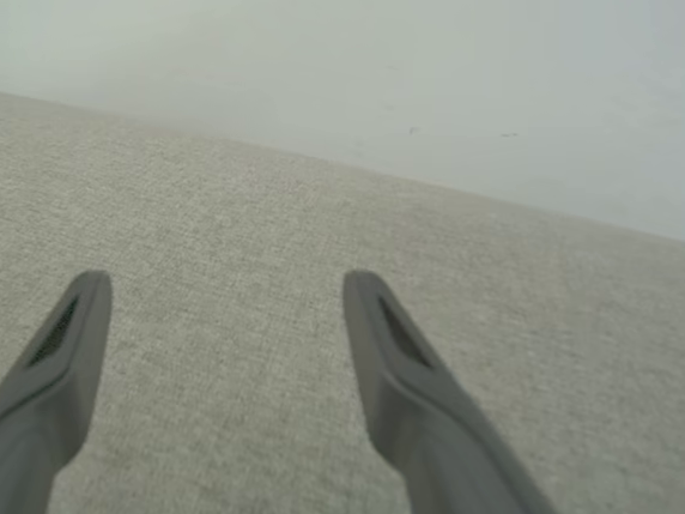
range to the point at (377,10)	0.46 m.
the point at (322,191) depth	0.27 m.
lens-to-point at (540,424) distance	0.17 m.
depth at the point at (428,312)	0.20 m.
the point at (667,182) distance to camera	0.48 m.
